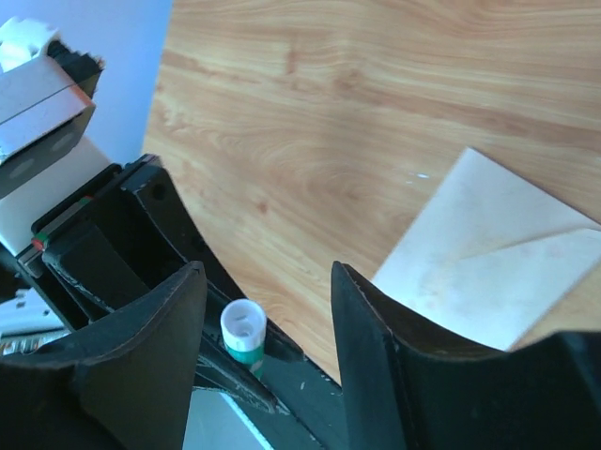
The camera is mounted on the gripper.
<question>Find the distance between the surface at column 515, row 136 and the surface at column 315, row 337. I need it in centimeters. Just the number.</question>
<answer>25</answer>
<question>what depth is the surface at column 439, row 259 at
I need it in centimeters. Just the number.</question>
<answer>33</answer>
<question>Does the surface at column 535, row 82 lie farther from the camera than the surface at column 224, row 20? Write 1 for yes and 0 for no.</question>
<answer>0</answer>
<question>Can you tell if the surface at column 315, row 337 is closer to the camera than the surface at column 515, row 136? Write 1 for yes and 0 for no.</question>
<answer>0</answer>
